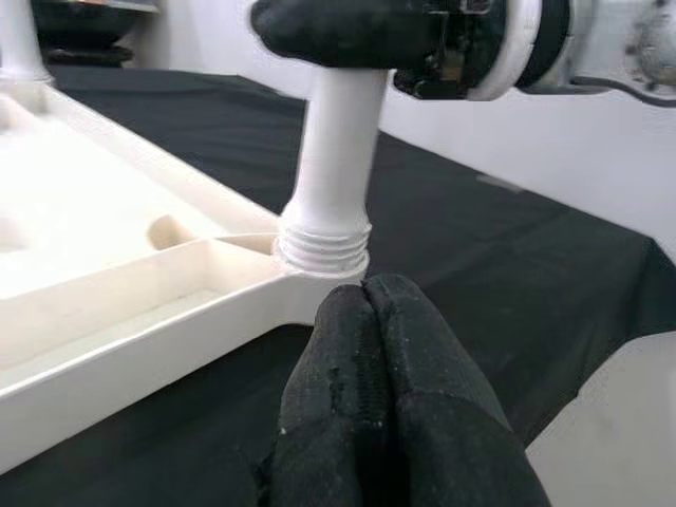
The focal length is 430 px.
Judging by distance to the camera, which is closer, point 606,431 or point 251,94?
point 606,431

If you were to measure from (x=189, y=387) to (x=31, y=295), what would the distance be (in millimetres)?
79

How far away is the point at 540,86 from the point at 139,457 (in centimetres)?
24.8

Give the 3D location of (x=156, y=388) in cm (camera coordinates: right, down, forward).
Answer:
(-8.4, 6.0, 19.8)

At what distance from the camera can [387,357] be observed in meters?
0.070

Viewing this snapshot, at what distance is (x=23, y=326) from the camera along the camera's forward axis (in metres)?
0.189

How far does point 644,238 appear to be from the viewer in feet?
1.571

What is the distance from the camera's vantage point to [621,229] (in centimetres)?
49.3

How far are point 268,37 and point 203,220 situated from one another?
17.0 centimetres

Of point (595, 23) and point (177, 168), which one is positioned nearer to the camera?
point (595, 23)

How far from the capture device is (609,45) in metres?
0.201

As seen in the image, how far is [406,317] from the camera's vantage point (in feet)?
0.243

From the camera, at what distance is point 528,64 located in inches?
7.94

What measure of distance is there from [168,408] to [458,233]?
30.7 cm

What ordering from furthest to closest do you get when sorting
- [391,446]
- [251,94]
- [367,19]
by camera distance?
[251,94]
[367,19]
[391,446]

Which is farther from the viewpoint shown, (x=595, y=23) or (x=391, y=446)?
(x=595, y=23)

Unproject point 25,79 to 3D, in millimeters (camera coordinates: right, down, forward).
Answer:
(-356, -200, 489)

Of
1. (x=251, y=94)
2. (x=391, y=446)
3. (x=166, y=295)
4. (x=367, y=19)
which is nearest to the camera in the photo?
(x=391, y=446)

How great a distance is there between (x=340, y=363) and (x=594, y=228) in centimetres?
50.8

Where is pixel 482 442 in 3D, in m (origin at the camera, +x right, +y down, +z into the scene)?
(0.018, 0.024, 0.056)

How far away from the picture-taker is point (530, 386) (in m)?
0.272

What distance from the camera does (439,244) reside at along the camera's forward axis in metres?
0.390

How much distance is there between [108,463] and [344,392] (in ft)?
0.499
